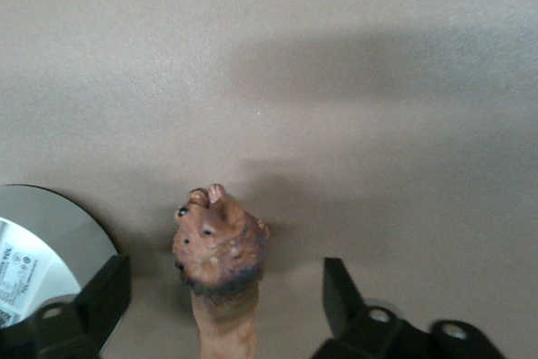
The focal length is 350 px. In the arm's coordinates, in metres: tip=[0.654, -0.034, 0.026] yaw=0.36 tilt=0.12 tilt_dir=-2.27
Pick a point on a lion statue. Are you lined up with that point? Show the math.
Lion statue: pixel (219, 265)
Where the gripper would land: (226, 281)
Gap right in the image ≈ 0.006 m
Gap up in the image ≈ 0.031 m
Image right, in the arm's axes = (cos(yaw), sin(yaw)) = (cos(0.36), sin(0.36)) = (0.936, 0.352)
Image up, in the arm's axes = (-sin(yaw), cos(yaw)) = (-0.352, 0.936)
Move = gap right × image right + gap up × image up = 0.006 × (0.936, 0.352) + 0.031 × (-0.352, 0.936) = (-0.005, 0.031) m
Goal = tip + move = (0.654, -0.034) + (-0.005, 0.031) = (0.649, -0.003) m
Distance to move = √((-0.005)² + 0.031²) = 0.031 m
Lined up (within 0.02 m)? 0.031 ≥ 0.02, so no
